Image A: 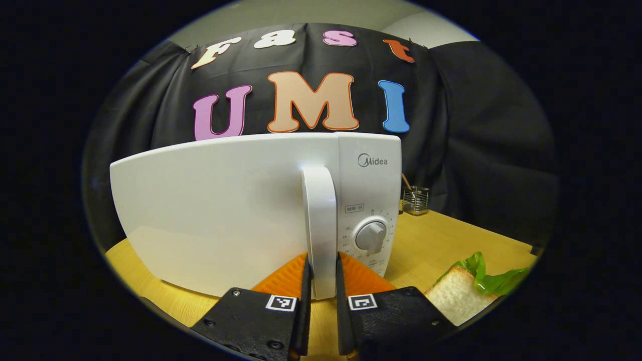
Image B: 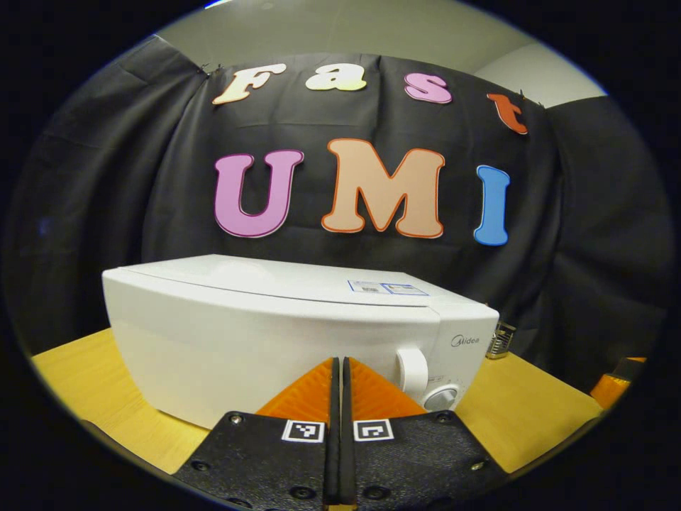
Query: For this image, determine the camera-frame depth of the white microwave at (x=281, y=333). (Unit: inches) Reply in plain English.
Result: The distance between the lens and the white microwave at (x=281, y=333) is 5.7 inches.
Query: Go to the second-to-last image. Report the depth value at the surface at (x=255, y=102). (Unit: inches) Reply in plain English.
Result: The surface at (x=255, y=102) sits 19.3 inches from the camera.
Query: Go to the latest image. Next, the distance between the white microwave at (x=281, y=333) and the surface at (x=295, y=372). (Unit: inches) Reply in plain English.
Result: The vector from the white microwave at (x=281, y=333) to the surface at (x=295, y=372) has a length of 1.5 inches.
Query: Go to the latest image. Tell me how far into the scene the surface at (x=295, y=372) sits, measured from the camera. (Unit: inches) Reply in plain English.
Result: Seen from the camera, the surface at (x=295, y=372) lies at a depth of 5.8 inches.
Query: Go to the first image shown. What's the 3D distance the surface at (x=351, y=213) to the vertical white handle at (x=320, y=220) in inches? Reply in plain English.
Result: From the surface at (x=351, y=213) to the vertical white handle at (x=320, y=220) it is 1.8 inches.
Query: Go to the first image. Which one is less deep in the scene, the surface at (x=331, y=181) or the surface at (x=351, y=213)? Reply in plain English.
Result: Between the surface at (x=351, y=213) and the surface at (x=331, y=181), the nearer to the camera turns out to be the surface at (x=331, y=181).
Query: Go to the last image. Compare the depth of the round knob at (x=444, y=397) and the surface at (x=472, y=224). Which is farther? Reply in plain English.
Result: Measured from the camera, the farther of the round knob at (x=444, y=397) and the surface at (x=472, y=224) is the surface at (x=472, y=224).
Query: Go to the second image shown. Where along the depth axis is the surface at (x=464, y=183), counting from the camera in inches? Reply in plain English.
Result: From the lens, the surface at (x=464, y=183) is about 22.7 inches away.
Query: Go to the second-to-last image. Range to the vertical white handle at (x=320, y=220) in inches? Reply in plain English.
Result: The estimated depth of the vertical white handle at (x=320, y=220) from the camera is 4.0 inches.
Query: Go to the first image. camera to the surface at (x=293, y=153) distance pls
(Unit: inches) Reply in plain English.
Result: The image puts the surface at (x=293, y=153) at a depth of 4.7 inches.
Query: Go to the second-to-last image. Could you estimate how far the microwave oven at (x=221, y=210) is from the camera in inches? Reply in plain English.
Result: The microwave oven at (x=221, y=210) lies at roughly 4.5 inches from the camera.
